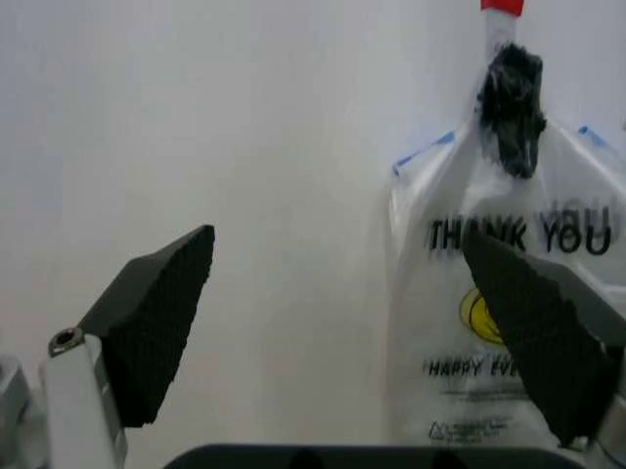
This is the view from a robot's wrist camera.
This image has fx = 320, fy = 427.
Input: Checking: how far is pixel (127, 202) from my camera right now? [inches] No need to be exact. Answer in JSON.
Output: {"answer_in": 17}
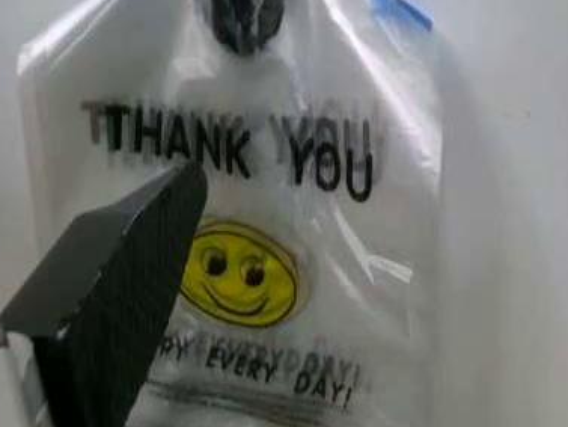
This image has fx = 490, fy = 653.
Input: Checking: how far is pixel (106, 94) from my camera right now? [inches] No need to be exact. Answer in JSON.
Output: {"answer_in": 17}
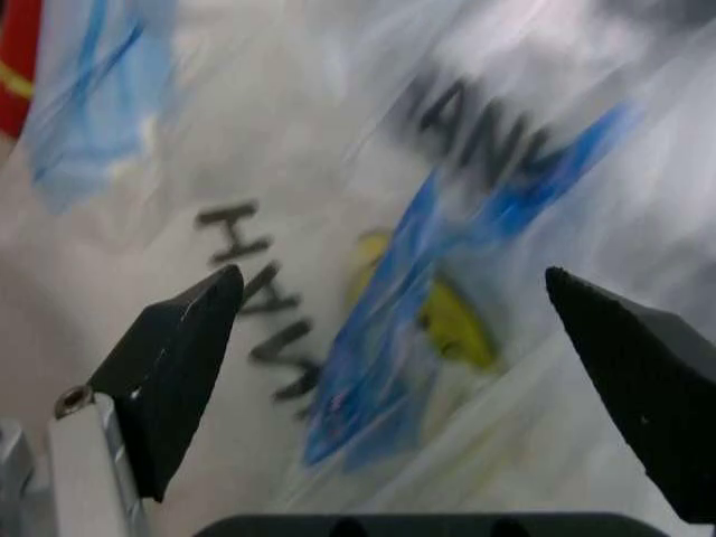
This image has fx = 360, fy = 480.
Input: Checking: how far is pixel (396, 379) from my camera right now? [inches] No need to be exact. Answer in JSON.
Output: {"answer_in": 7}
